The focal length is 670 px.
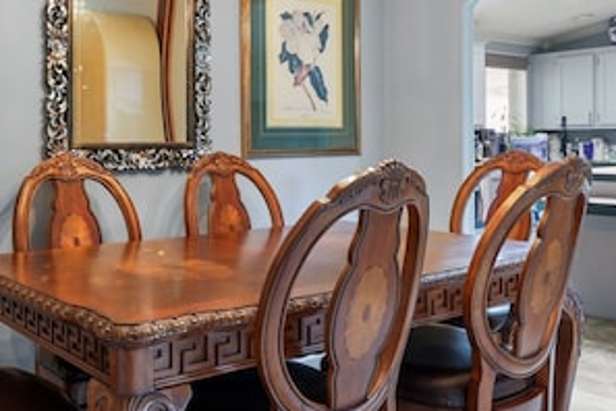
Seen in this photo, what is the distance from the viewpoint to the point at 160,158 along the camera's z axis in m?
2.90

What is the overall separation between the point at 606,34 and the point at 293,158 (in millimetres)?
6492

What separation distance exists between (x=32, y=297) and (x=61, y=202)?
991 mm

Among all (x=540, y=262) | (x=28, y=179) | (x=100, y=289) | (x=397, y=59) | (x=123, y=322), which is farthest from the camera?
(x=397, y=59)

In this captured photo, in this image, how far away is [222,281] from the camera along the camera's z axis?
5.47 feet

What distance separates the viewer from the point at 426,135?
12.7 ft

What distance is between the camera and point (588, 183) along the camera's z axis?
75.9 inches

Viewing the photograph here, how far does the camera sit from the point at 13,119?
245 centimetres

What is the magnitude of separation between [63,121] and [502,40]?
719 centimetres

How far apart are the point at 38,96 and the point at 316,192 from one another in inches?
63.6

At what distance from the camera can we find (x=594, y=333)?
14.4 feet

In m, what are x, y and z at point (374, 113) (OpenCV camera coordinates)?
(0.37, -0.54, 3.95)

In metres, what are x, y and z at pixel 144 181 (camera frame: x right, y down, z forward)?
(-0.72, -0.10, 2.89)

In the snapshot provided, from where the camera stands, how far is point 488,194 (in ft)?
18.1

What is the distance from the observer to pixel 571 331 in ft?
7.62

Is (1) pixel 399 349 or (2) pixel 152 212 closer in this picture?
(1) pixel 399 349

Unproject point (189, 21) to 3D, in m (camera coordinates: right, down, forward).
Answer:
(-0.54, -0.83, 2.96)

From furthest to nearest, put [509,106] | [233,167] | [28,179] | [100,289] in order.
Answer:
[509,106]
[233,167]
[28,179]
[100,289]

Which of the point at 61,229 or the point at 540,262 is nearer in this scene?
the point at 540,262

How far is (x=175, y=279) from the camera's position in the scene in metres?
1.68

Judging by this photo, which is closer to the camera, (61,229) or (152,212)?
(61,229)

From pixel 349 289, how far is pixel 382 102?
8.81 ft

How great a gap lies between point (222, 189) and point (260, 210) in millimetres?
550
